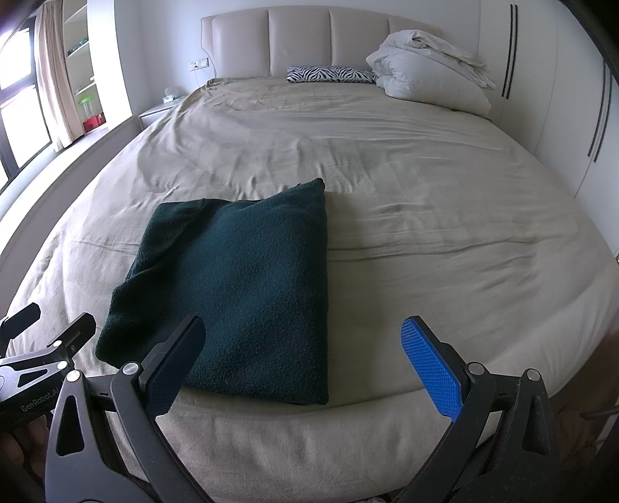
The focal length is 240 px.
Identify the one closer to the camera: pixel (198, 152) or pixel (399, 105). -> pixel (198, 152)
Identify the one closer to the camera: pixel (346, 213) or pixel (313, 94). -> pixel (346, 213)
Identify the one closer to the camera: pixel (475, 136) or pixel (151, 102). -> pixel (475, 136)
